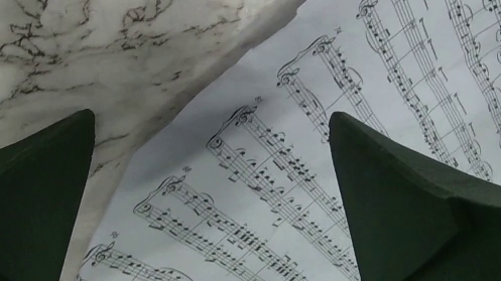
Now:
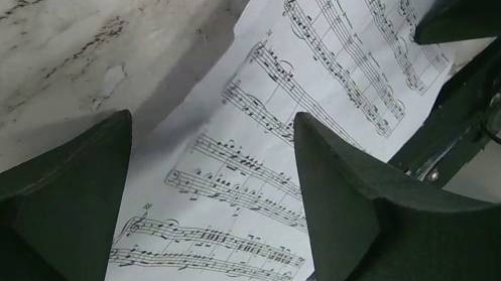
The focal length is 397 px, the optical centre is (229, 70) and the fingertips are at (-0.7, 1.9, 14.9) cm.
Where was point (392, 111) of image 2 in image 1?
[480, 173]
